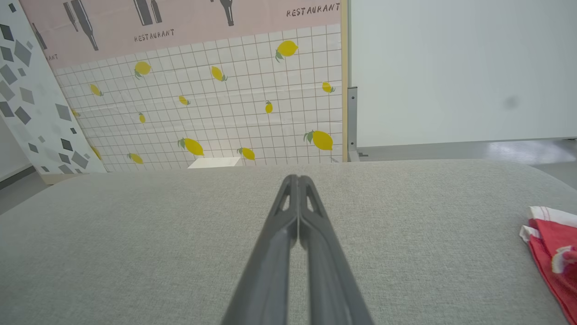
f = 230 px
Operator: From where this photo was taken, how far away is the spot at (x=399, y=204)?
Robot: The spot at (x=399, y=204) sits about 30.8 cm away.
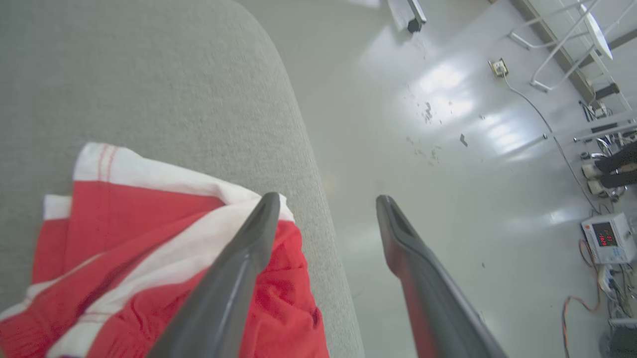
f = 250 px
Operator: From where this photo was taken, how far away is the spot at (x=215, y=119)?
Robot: The spot at (x=215, y=119) sits about 21.5 cm away.
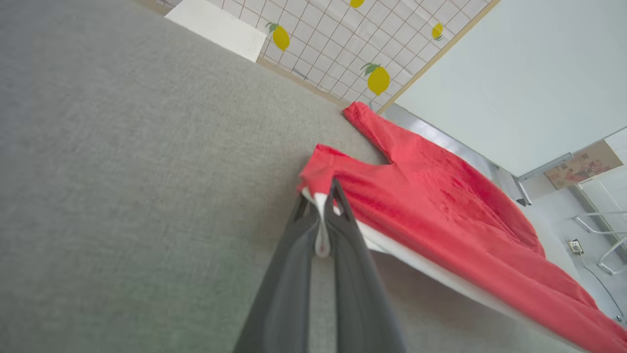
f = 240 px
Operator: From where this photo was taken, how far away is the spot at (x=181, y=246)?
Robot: The spot at (x=181, y=246) sits about 13.1 cm away.
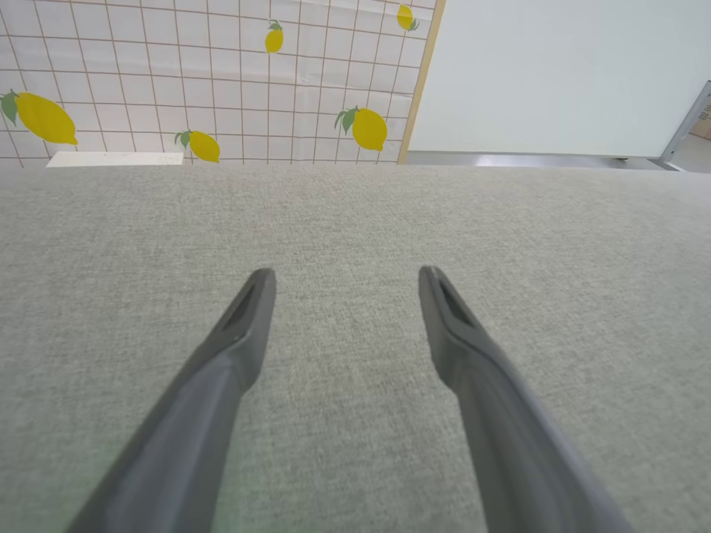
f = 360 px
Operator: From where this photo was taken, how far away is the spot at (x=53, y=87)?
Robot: The spot at (x=53, y=87) sits about 53.0 cm away.
